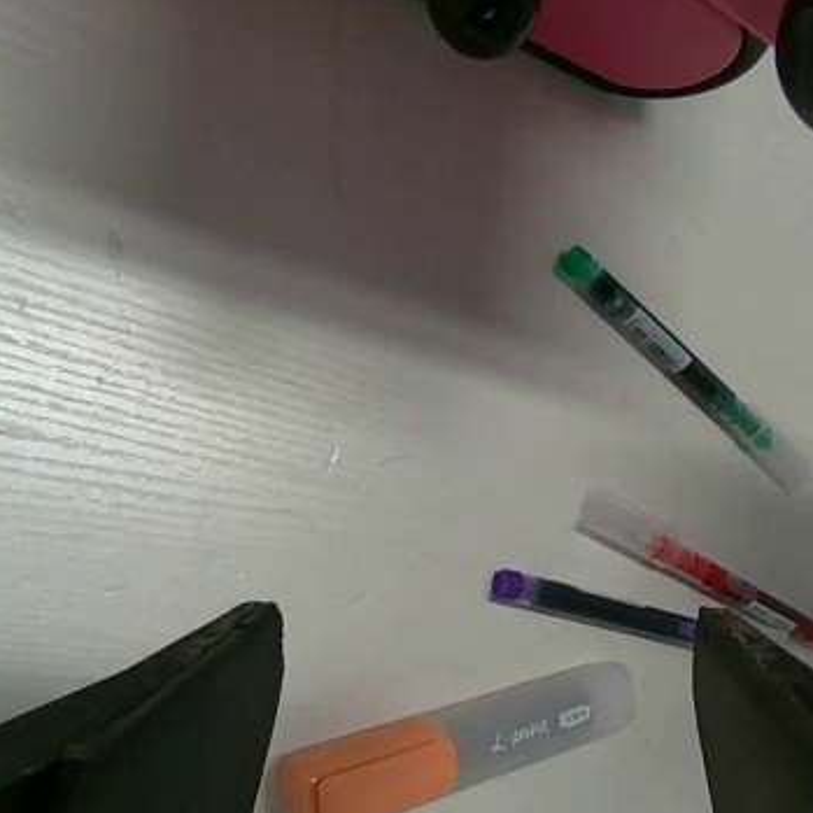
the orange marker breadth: 2.3 cm
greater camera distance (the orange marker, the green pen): the green pen
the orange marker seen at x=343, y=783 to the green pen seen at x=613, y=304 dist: 17.3 cm
